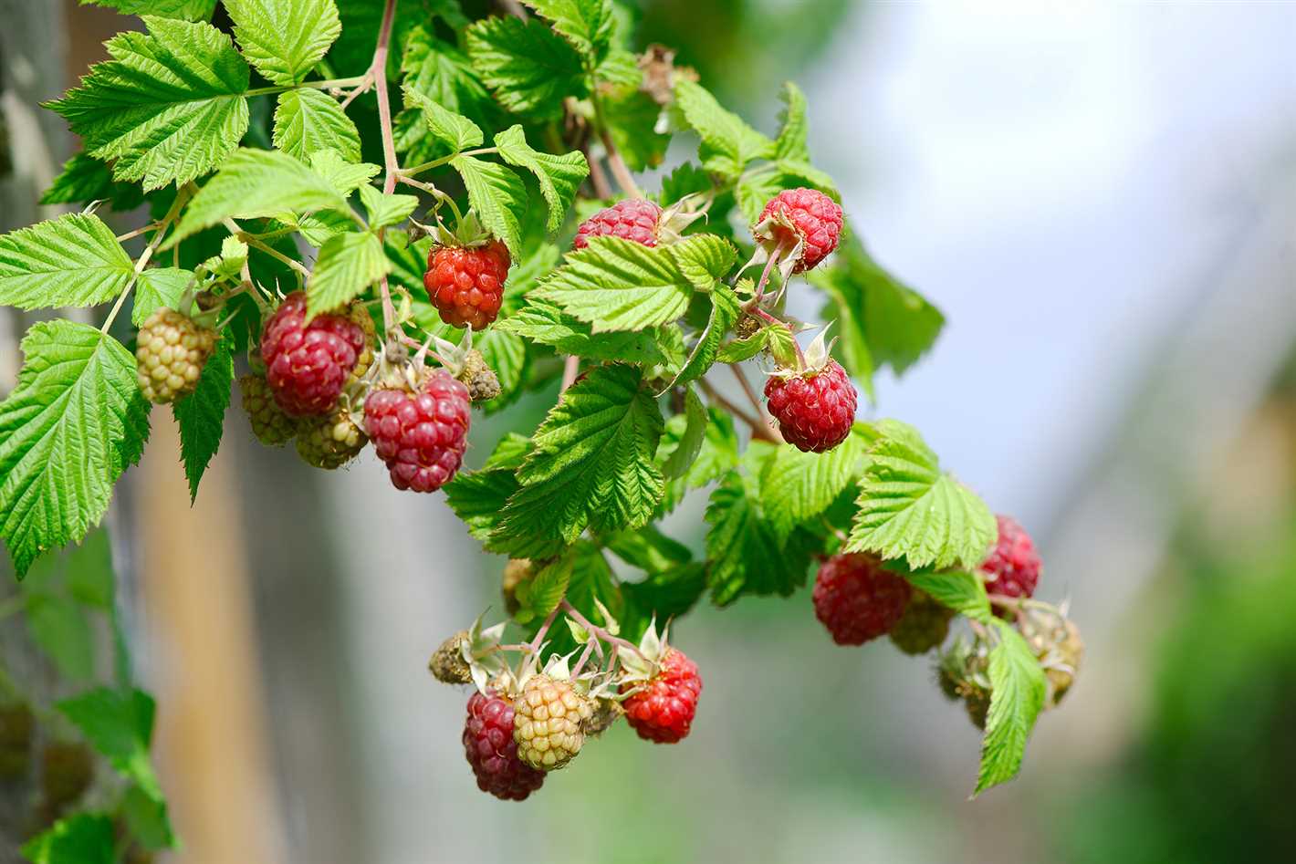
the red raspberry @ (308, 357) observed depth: 26.9 centimetres
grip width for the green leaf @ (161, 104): 3.5 centimetres
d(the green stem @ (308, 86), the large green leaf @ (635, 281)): 7.5 centimetres
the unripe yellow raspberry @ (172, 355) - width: 1.3 centimetres
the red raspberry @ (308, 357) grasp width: 2.1 centimetres
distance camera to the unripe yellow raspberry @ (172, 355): 27.9 centimetres
